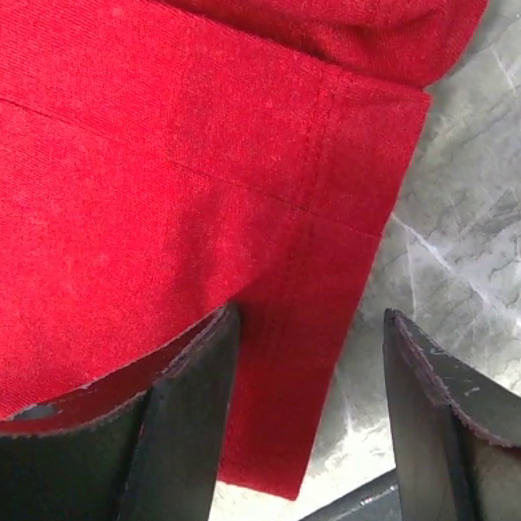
Relative to the gripper, how far over to the left or right is the red cloth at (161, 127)?
A) right by 38 mm
B) left by 38 mm

B

Would the red cloth remain out ahead of the end effector after it moves 65 mm forward?
A) Yes
B) No

B

